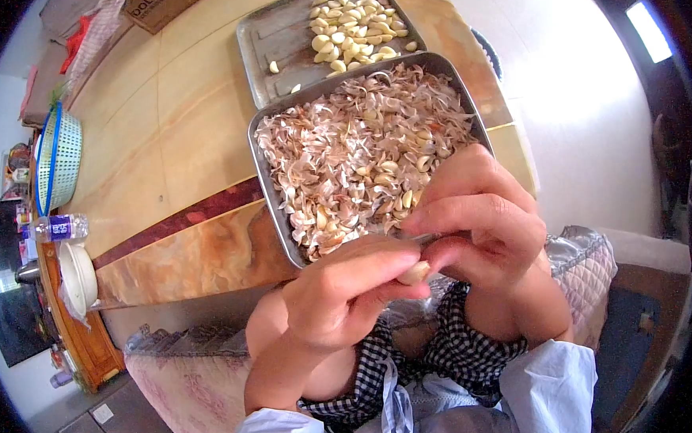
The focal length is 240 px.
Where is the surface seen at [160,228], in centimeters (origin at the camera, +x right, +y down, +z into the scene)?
(-31.0, 1.9, 32.2)

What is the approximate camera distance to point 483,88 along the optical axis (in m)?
0.262

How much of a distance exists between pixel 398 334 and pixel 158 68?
731 millimetres

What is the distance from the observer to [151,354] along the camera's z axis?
0.509 meters

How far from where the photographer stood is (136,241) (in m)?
0.331

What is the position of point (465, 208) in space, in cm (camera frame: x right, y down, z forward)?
(4.9, -0.3, 9.1)

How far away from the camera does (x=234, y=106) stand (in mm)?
296

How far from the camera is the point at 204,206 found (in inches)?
12.26

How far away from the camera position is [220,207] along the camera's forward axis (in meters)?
0.310

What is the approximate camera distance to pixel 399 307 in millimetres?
529

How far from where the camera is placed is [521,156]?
265mm

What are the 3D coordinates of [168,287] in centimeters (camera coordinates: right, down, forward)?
(-31.0, 12.5, 33.0)

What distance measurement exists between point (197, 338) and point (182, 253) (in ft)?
1.569

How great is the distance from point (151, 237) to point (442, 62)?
0.515 metres

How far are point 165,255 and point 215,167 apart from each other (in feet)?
0.601

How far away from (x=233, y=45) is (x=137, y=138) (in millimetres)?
253

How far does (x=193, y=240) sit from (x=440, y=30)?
0.487 m

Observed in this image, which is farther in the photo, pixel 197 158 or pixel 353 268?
pixel 197 158

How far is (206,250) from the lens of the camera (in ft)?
1.032
